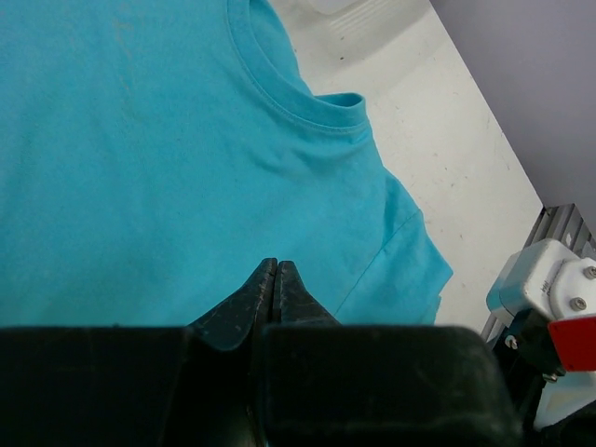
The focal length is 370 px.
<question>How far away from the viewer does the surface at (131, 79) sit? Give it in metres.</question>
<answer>Looks like 0.223 m.</answer>
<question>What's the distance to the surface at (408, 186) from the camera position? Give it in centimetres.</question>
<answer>Looks like 34.7 cm.</answer>
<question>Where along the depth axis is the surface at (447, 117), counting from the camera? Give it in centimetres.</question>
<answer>The surface at (447, 117) sits about 40.3 cm away.</answer>
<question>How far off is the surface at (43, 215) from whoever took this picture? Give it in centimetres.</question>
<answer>Approximately 18.8 cm.</answer>
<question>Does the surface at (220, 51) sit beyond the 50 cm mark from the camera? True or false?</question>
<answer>False.</answer>
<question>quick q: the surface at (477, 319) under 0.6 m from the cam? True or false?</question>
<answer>True.</answer>
